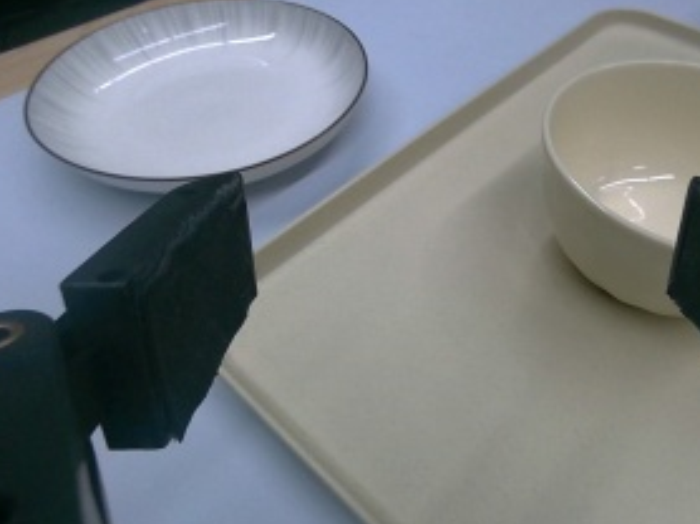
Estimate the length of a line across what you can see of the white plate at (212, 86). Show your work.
Physical span ≈ 17.6 cm
Opposite edges: (25, 113), (365, 75)
Span in pixels = √((365 − 25)² + (113 − 75)²) = 342 px
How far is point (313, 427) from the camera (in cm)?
19.7
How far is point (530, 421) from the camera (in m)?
0.200
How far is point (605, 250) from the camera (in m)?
0.201
